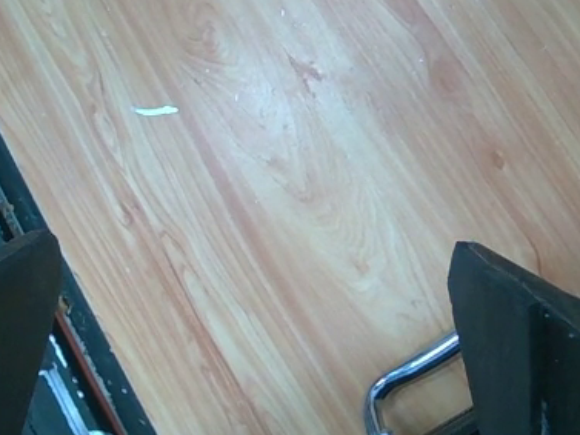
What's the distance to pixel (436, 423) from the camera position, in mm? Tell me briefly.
Pixel (436, 423) has a depth from the camera of 351 millimetres.
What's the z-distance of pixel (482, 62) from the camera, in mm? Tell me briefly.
Pixel (482, 62) lies at roughly 326 millimetres from the camera.
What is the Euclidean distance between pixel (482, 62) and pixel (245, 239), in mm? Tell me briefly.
The straight-line distance between pixel (482, 62) and pixel (245, 239) is 161 millimetres.
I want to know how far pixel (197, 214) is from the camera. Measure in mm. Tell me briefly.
The picture puts pixel (197, 214) at a depth of 393 millimetres.
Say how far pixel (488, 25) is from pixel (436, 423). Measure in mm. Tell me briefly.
The Euclidean distance from pixel (488, 25) to pixel (436, 423) measures 205 millimetres.
